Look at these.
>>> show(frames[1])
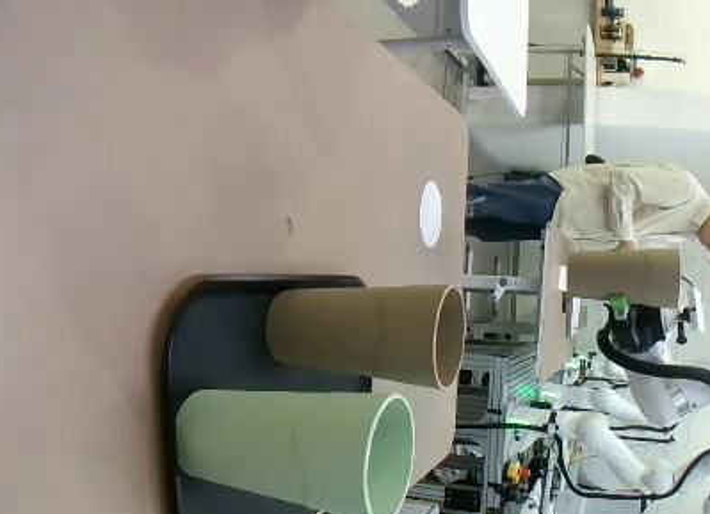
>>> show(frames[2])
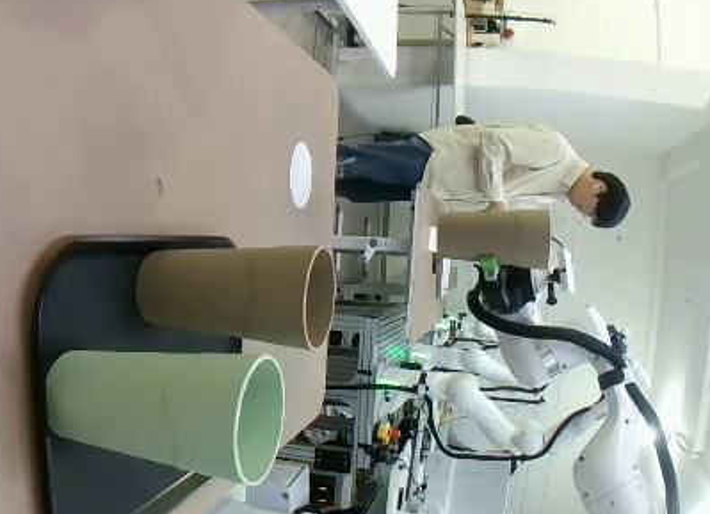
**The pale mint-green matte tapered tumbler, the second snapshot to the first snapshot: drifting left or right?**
right

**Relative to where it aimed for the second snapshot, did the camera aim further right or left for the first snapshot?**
left

